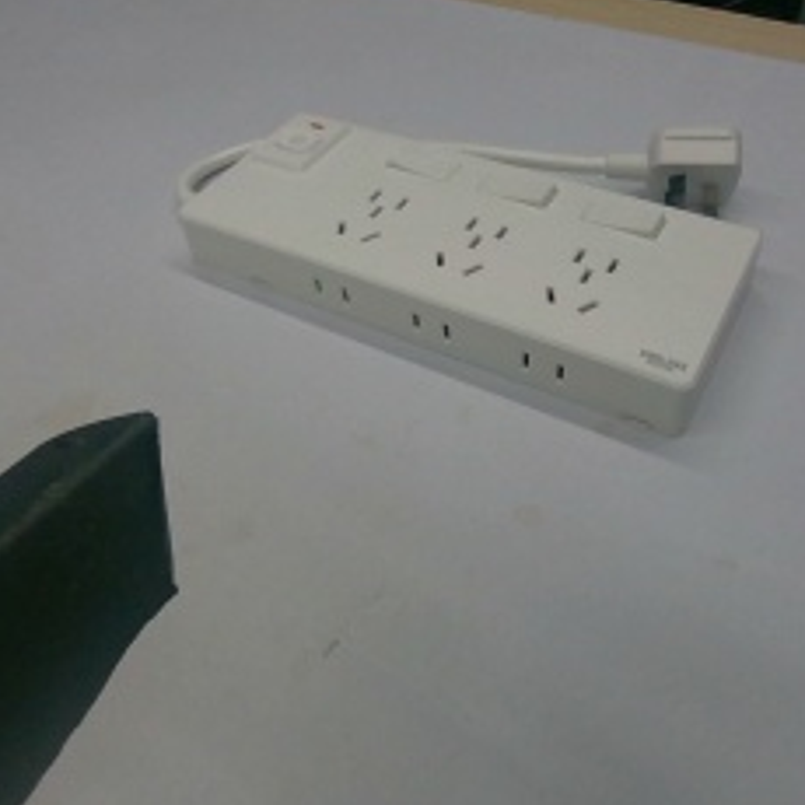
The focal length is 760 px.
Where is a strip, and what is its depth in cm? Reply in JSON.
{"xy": [474, 278], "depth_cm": 27.0}
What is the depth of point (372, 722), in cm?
19.4
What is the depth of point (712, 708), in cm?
19.2
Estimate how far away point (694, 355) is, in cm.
23.9
